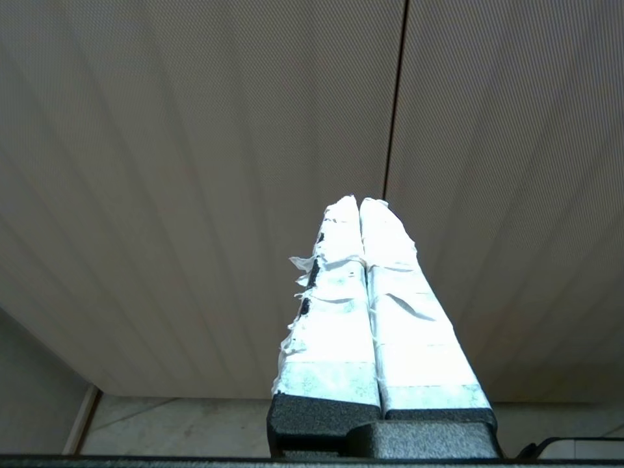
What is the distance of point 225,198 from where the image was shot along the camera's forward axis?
13.07 inches

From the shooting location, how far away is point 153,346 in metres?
0.55

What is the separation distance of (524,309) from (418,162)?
9.67 inches

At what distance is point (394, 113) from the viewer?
0.870ft

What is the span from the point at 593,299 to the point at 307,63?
378 mm

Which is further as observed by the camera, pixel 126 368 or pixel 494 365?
pixel 126 368

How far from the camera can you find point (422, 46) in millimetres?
231

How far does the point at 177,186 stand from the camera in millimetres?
325

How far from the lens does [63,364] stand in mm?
674

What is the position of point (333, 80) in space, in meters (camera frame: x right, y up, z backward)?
(0.013, 0.090, -0.250)

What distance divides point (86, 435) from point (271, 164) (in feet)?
2.21

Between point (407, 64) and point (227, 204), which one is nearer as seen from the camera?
point (407, 64)

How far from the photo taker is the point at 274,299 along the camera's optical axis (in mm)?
444

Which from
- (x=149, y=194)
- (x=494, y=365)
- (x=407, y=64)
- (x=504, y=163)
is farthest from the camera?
(x=494, y=365)

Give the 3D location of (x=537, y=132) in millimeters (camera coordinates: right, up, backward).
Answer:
(147, 66, -270)

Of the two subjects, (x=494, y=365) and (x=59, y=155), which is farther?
(x=494, y=365)

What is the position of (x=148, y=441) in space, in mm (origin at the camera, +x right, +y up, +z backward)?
(-274, -348, -704)

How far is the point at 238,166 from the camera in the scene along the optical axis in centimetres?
30.5

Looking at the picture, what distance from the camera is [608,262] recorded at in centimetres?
37.2

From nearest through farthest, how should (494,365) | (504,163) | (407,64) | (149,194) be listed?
(407,64) → (504,163) → (149,194) → (494,365)

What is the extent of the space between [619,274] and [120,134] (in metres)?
0.44

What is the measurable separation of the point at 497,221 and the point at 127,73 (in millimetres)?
286

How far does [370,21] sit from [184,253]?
25.8 cm
